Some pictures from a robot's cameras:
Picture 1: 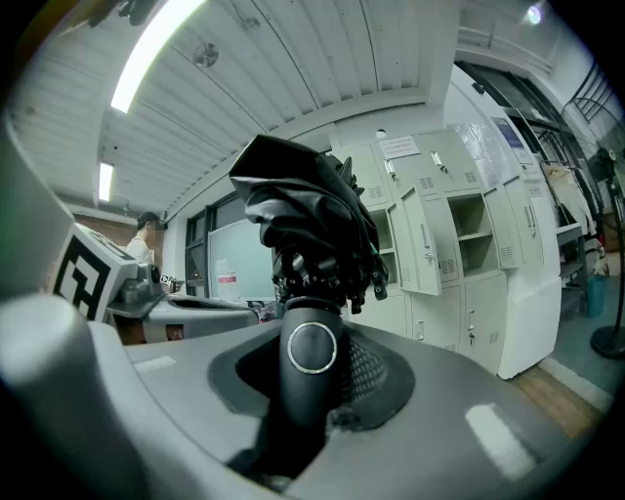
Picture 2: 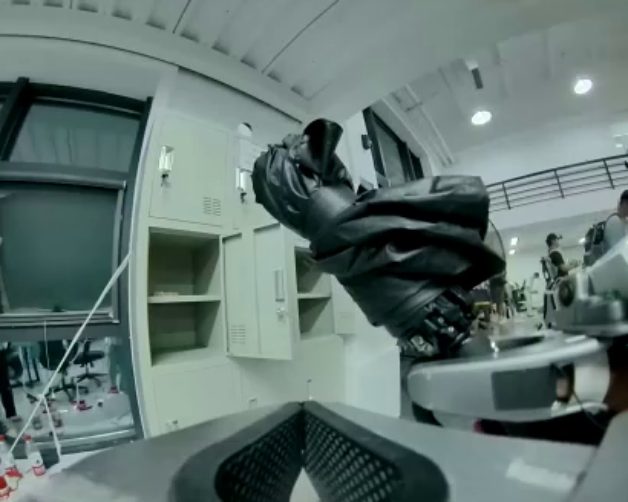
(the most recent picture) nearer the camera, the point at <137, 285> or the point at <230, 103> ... point at <137, 285>
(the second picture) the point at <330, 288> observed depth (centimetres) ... 118.4
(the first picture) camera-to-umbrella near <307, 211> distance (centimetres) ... 9.2
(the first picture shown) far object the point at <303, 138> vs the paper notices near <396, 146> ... point at <303, 138>
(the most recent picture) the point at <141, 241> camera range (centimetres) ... 57.1
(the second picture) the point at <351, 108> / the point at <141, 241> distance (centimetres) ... 169.0
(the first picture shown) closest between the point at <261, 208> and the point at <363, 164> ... point at <261, 208>
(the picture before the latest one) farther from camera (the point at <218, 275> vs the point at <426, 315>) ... point at <218, 275>
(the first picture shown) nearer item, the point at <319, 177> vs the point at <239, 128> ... point at <319, 177>
